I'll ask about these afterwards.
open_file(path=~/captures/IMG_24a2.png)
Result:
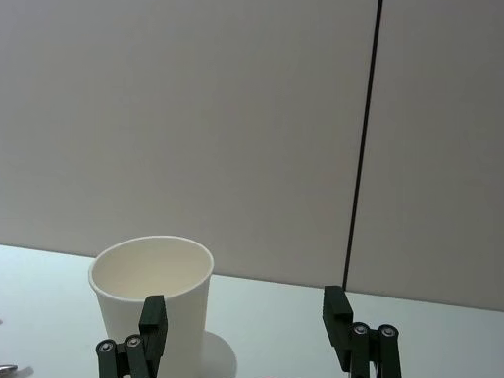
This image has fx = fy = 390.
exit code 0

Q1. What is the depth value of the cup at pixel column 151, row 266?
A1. I'd estimate 0.328 m.

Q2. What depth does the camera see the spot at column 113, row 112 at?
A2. Roughly 0.414 m from the viewpoint.

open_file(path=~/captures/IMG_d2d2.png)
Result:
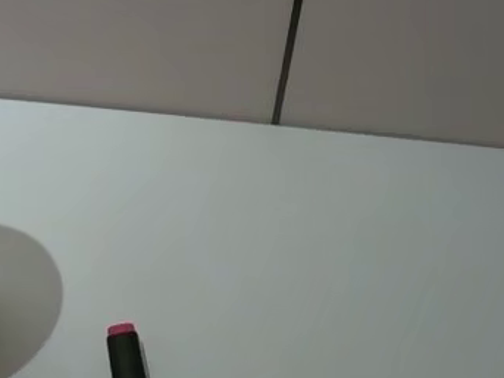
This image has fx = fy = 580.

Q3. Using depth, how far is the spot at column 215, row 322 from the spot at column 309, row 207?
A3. Estimated: 0.090 m.

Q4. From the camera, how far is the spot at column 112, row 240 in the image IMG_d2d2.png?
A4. Approximately 0.295 m.

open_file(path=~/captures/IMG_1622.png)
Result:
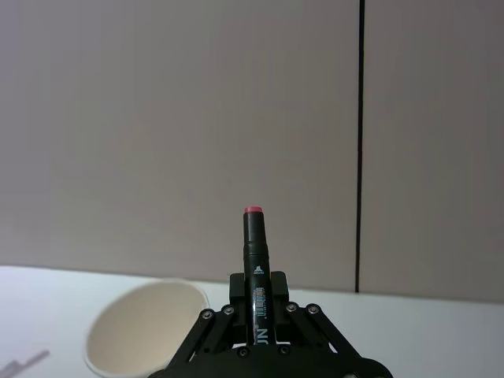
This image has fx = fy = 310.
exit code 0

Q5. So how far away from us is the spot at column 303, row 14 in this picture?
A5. About 0.251 m from the camera.

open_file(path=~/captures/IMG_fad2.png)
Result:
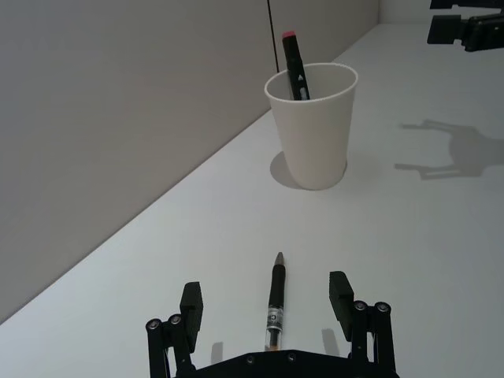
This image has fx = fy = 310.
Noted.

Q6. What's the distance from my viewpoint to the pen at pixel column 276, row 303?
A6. The depth is 0.233 m.

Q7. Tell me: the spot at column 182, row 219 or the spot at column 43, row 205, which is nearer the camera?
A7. It's the spot at column 43, row 205.

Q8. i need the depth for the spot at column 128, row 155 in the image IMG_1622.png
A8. Roughly 0.360 m.

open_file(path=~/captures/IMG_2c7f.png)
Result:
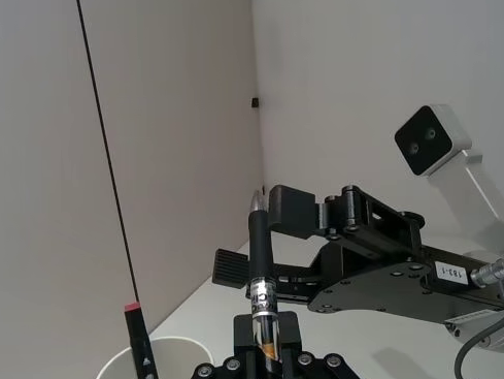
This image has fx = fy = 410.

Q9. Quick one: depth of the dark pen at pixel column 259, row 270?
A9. The depth is 0.174 m.

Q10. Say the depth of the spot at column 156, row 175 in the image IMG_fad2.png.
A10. It's roughly 0.369 m from the lens.

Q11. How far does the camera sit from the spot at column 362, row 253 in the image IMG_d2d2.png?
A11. Looks like 0.310 m.

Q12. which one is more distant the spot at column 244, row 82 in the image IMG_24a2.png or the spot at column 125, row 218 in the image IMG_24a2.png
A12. the spot at column 125, row 218 in the image IMG_24a2.png

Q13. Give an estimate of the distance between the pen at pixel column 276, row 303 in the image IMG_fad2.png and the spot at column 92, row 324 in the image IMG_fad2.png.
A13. That's roughly 0.156 m.

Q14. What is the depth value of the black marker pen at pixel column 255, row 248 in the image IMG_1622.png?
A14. I'd estimate 0.160 m.

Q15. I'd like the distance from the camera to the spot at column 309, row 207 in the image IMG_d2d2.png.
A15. The depth is 0.326 m.

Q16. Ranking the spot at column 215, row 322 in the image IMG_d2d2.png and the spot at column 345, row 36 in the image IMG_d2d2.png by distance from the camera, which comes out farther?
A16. The spot at column 345, row 36 in the image IMG_d2d2.png lies farther out.

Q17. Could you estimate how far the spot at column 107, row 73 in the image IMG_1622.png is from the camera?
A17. The spot at column 107, row 73 in the image IMG_1622.png sits about 0.316 m away.

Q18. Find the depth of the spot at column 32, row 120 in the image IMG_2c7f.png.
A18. Around 0.367 m.

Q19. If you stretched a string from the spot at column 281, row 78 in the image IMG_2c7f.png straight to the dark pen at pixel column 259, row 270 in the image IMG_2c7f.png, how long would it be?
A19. That's roughly 0.632 m.

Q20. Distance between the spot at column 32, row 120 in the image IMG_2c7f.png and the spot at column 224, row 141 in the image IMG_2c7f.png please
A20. Best guess: 0.360 m.

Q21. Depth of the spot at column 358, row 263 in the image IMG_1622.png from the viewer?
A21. Estimated at 0.361 m.

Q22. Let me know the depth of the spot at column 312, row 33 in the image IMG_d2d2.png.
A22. Approximately 0.319 m.

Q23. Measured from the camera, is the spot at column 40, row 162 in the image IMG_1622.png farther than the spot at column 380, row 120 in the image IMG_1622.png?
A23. yes

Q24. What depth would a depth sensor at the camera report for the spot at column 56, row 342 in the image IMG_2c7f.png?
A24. The camera is 0.399 m from the spot at column 56, row 342 in the image IMG_2c7f.png.

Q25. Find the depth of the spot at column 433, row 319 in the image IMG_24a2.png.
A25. The spot at column 433, row 319 in the image IMG_24a2.png sits about 0.412 m away.

